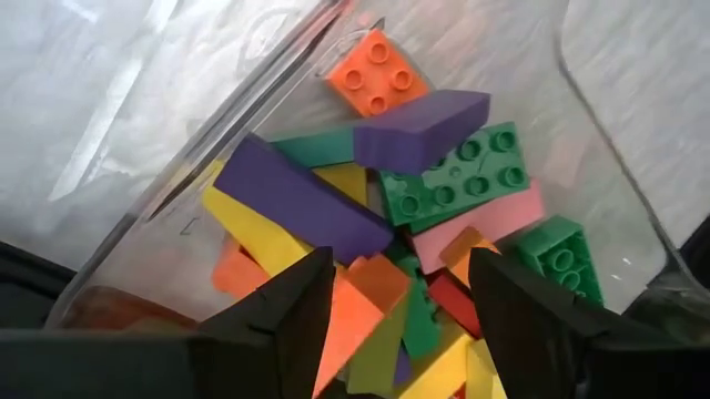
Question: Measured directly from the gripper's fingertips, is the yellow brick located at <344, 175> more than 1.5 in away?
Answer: yes

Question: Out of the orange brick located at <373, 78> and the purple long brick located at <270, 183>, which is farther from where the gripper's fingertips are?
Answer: orange brick

